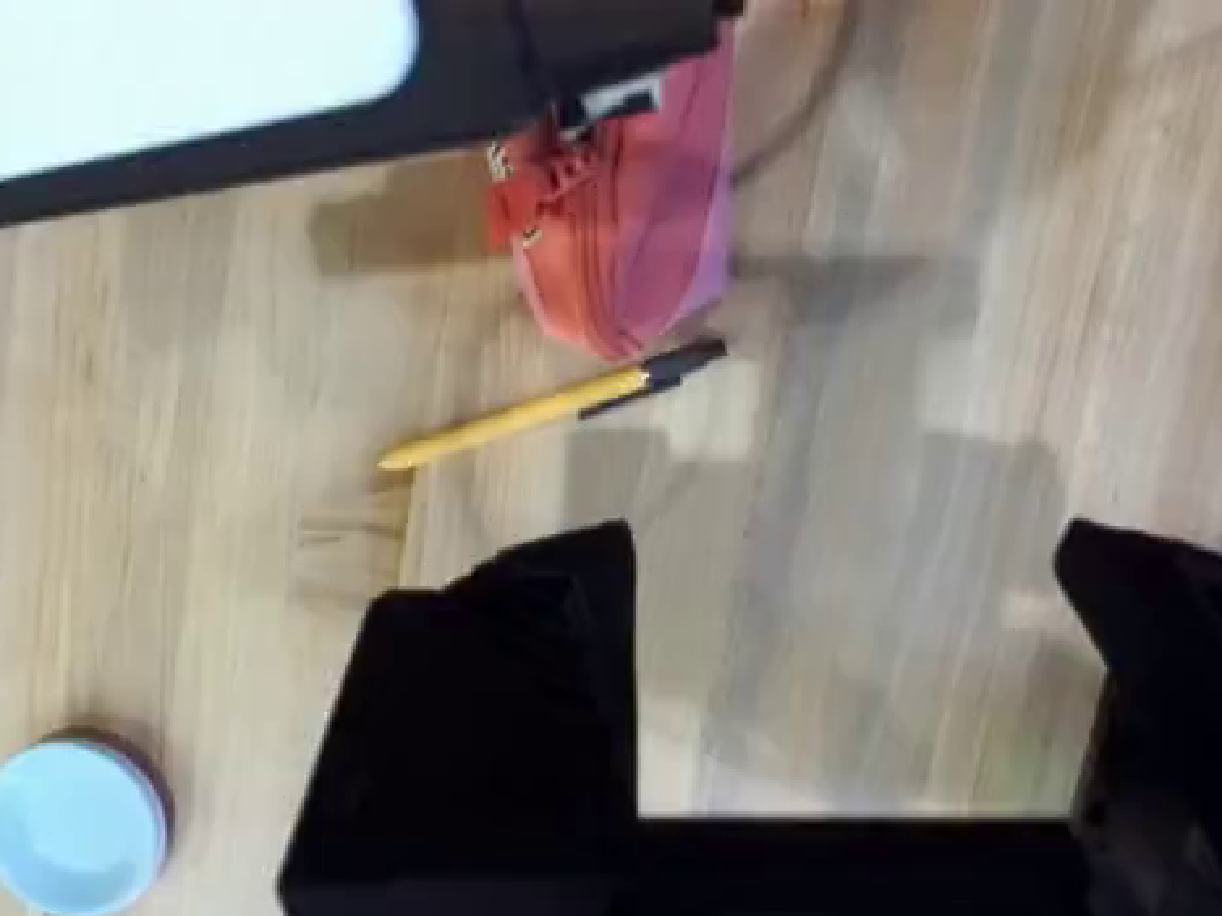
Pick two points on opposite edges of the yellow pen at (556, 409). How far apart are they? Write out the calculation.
True size ≈ 14.5 cm
Opposite edges: (384, 469), (725, 351)
Apparent size = sqrt((725 - 384)^2 + (469 - 351)^2) = 361 px
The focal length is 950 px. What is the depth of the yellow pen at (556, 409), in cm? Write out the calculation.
Distance = focal length * true size / apparent size = 950 * 14.5 / 361 = 38.2 cm
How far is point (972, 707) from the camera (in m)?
0.382
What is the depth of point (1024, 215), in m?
0.361
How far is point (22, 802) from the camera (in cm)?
41.0
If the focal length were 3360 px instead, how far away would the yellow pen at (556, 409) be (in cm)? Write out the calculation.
Distance = focal length * true size / apparent size = 3360 * 14.5 / 361 = 135.0 cm
